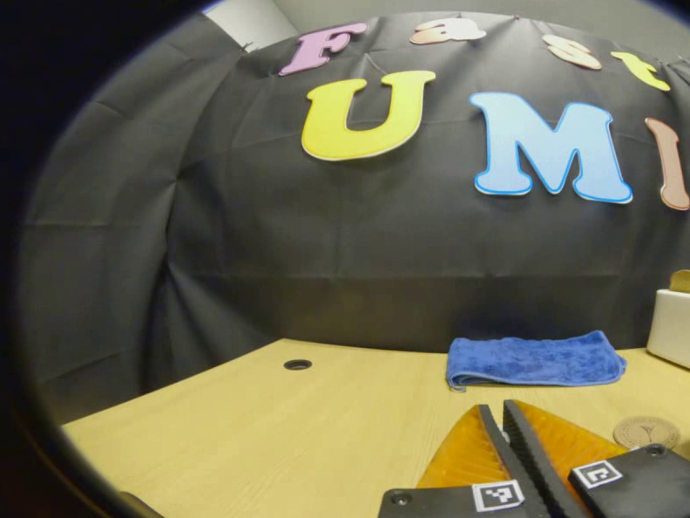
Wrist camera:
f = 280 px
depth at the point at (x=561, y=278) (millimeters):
454
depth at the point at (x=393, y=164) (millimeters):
607
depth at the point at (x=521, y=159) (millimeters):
493
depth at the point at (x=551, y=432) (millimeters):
68
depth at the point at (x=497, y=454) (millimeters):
65
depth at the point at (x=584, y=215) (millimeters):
429
